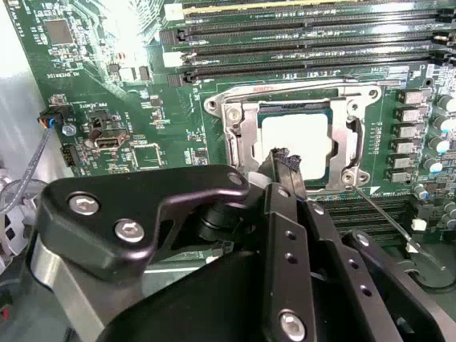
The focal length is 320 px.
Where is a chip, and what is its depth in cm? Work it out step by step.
Position in the image: (59, 31)
Edges: (49, 35), (69, 29)
Span in pixels = √((69 - 49)² + (35 - 29)²) = 21 px
True span ≈ 1.1 cm
Depth = focal length · true span / span in pixels = 320 · 1.1 / 21 = 16.8 cm
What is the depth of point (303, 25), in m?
0.164
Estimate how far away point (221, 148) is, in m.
0.200
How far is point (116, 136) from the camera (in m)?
0.194
